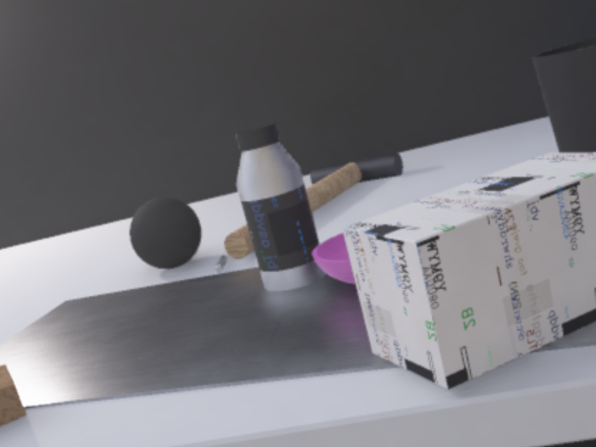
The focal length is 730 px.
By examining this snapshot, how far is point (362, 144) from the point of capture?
3.396 ft

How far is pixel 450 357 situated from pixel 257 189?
0.748 ft

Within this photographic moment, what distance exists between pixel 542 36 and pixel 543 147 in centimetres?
24.1

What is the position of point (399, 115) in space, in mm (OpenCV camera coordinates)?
(139, -147, 1021)

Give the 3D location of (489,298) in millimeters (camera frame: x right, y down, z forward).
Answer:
(83, 33, 323)

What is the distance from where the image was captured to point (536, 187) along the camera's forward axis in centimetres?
34.2

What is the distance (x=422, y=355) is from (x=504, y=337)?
0.121 feet

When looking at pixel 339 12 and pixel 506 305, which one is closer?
pixel 506 305

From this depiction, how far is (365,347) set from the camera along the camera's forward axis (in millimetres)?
388

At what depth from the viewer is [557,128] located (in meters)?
0.545

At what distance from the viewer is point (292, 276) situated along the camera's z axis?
0.521 metres

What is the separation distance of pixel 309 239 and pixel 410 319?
0.659 ft

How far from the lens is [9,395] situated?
40.4cm

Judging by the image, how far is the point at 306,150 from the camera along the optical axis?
1045 millimetres

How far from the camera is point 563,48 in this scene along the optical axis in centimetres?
57.3

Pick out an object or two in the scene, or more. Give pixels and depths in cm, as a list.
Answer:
- hammer [326,190]: 79.3 cm
- bottle [276,210]: 51.0 cm
- ball [165,233]: 65.6 cm
